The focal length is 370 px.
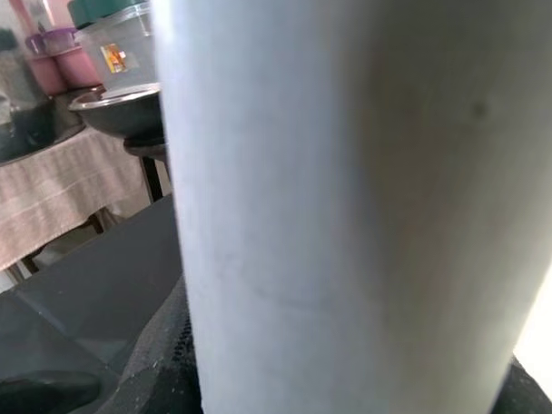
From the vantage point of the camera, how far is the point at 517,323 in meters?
0.061

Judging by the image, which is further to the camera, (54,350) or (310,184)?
(54,350)

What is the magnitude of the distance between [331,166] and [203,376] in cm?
4.4

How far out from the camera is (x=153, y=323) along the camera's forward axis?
0.071 m

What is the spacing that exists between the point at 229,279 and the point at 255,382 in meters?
0.019

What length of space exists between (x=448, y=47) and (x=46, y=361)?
1.014 feet

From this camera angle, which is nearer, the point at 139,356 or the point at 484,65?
the point at 484,65

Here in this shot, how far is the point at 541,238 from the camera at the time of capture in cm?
5.3

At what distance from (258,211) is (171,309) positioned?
0.033 metres

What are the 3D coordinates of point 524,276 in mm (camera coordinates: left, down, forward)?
(-37, 10, 55)

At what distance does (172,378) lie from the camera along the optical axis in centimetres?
6.2

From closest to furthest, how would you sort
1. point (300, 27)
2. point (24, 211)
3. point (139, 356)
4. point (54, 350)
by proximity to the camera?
point (300, 27), point (139, 356), point (54, 350), point (24, 211)

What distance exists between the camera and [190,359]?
2.57 inches

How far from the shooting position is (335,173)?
0.156 ft

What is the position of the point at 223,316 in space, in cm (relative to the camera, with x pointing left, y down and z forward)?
(0.9, 1.8, 6.1)

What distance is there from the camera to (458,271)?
51mm

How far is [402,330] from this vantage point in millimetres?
54

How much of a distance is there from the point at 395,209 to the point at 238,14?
3.1 centimetres

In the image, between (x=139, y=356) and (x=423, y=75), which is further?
(x=139, y=356)

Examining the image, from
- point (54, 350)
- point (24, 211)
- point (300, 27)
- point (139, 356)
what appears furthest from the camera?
point (24, 211)

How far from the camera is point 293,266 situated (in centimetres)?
5.3

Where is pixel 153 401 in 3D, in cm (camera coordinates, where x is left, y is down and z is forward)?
(2.0, 3.1, 5.9)

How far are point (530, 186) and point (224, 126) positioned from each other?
0.042m
